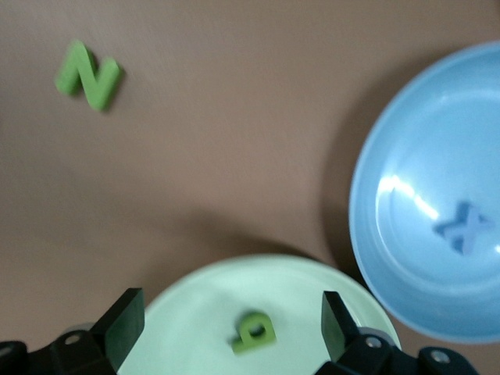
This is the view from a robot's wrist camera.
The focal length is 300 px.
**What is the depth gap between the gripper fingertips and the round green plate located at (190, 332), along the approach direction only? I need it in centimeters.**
4

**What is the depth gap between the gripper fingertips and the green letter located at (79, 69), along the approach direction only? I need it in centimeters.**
3

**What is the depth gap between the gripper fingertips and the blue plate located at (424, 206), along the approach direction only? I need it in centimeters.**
5

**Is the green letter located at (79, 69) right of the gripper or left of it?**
left

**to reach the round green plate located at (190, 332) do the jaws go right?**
no

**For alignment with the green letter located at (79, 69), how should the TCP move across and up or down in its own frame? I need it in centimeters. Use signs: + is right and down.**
-9, -13

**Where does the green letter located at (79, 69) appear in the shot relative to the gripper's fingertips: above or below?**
above

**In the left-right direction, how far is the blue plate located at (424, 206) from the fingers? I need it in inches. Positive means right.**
+5

